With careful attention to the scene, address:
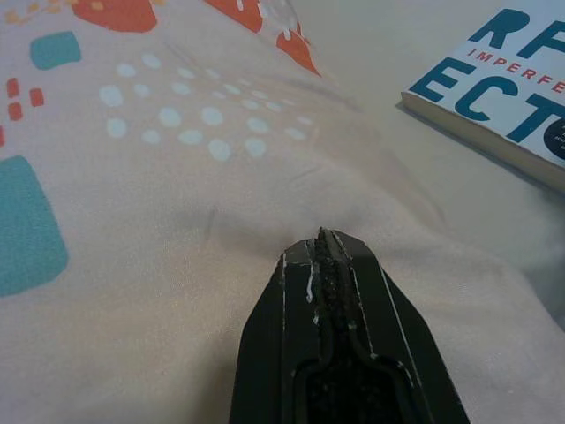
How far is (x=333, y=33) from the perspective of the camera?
0.327 metres

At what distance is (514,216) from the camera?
0.637 ft

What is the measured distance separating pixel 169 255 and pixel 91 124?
47 mm

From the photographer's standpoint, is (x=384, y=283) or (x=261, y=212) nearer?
(x=384, y=283)

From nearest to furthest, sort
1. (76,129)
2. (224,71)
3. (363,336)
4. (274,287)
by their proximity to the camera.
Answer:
(363,336) < (274,287) < (76,129) < (224,71)

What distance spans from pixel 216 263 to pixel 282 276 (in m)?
0.022

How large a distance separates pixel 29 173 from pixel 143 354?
56mm

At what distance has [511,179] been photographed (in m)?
0.205

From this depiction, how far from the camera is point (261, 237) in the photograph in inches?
4.11

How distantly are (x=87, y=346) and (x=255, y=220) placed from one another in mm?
51

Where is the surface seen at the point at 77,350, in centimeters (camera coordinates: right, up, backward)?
(-4.6, -3.0, -8.0)

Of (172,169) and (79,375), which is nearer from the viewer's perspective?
(79,375)

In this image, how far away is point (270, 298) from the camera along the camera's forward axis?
0.080m

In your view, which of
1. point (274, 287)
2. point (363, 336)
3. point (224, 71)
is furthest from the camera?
point (224, 71)

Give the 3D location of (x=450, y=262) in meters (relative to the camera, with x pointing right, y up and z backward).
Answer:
(0.052, -0.016, -0.115)

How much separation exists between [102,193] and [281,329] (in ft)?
0.198

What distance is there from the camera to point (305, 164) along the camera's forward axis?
113mm

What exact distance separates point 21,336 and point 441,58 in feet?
0.949

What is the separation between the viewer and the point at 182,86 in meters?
0.122

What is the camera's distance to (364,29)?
31.5 centimetres

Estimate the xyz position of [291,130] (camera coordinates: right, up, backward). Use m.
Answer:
(0.002, 0.027, -0.120)

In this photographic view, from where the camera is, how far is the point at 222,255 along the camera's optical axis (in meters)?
0.099
